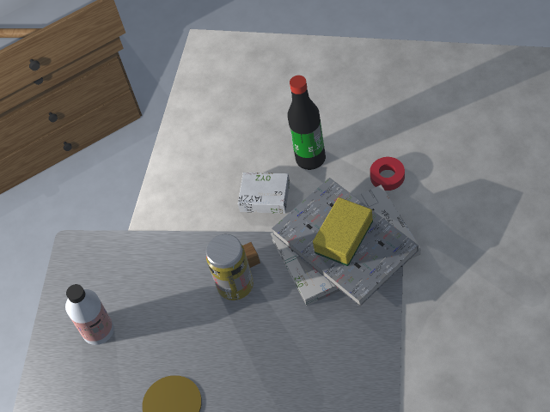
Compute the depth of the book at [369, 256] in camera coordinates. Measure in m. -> 1.80
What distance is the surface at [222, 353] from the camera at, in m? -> 1.78
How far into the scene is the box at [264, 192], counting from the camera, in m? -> 1.92
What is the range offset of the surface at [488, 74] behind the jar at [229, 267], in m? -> 0.31
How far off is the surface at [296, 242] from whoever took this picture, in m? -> 1.83
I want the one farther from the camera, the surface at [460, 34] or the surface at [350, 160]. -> surface at [460, 34]
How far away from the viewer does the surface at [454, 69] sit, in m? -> 2.07
